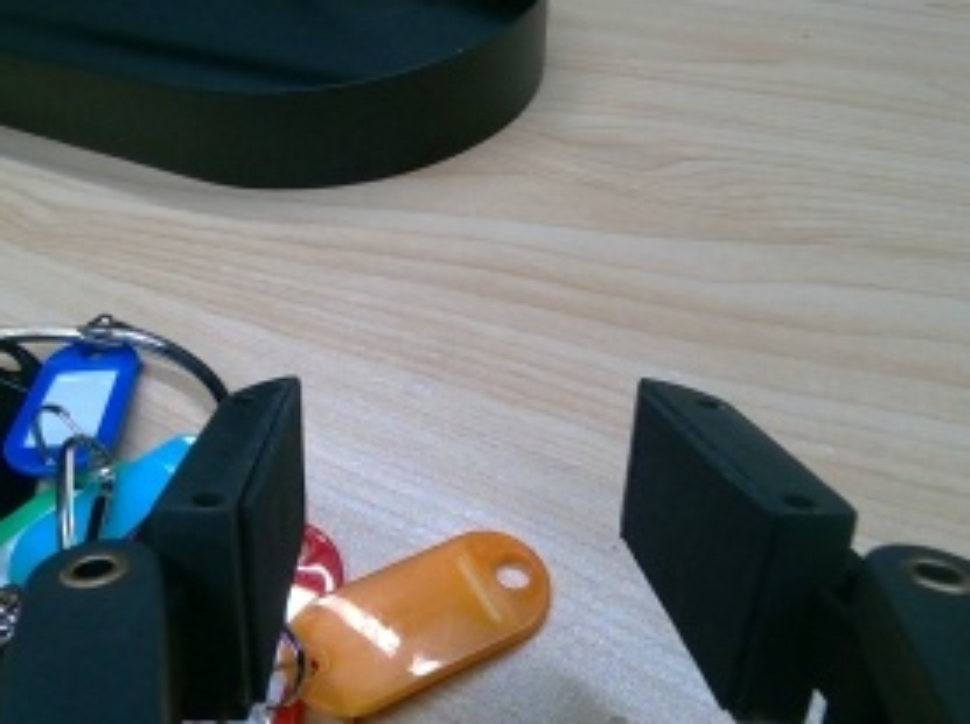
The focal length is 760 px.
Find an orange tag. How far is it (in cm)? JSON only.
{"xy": [425, 617], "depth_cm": 12.7}
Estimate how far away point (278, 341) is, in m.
0.181
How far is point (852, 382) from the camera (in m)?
0.161
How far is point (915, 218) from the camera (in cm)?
19.6
